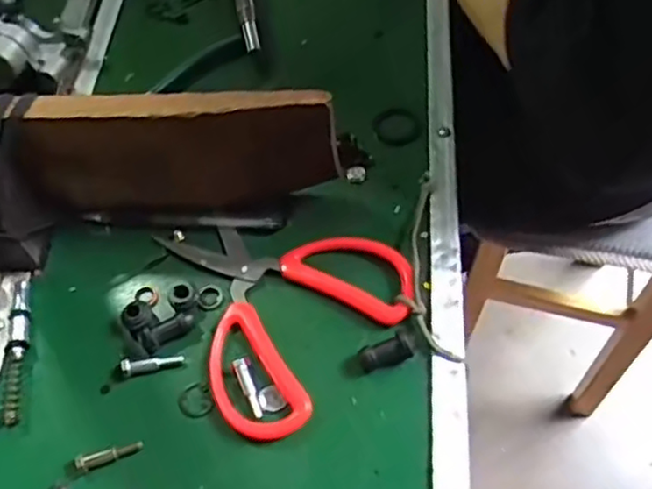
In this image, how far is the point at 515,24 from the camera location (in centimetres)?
38.1

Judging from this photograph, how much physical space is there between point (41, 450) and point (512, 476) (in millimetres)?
807

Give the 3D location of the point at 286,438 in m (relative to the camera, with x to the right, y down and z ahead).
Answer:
(-0.022, 0.105, 0.368)

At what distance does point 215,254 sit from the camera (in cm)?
42.8

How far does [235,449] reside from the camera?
0.368 metres

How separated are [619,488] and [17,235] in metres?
0.980

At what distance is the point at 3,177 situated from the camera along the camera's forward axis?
1.243 feet

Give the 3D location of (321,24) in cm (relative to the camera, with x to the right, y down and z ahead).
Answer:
(-0.4, -17.2, 53.5)

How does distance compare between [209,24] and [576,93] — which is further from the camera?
[209,24]

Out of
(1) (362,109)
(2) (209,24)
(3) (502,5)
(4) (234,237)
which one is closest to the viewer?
(3) (502,5)

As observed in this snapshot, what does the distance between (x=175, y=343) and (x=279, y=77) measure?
228 mm

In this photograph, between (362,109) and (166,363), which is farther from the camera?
(362,109)

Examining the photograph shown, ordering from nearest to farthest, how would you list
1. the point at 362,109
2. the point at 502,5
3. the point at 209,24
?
1. the point at 502,5
2. the point at 362,109
3. the point at 209,24

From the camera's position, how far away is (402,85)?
0.497 meters

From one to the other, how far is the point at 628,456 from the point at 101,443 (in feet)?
3.067

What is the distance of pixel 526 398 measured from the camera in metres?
1.089

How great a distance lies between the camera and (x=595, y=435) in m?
1.078

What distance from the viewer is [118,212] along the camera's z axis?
43.9 centimetres

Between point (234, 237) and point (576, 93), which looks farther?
point (234, 237)

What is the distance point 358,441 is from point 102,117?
223 mm

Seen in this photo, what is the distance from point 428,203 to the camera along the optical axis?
436 millimetres

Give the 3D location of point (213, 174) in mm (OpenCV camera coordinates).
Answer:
(-70, -44, 424)

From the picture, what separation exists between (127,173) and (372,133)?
0.170 meters
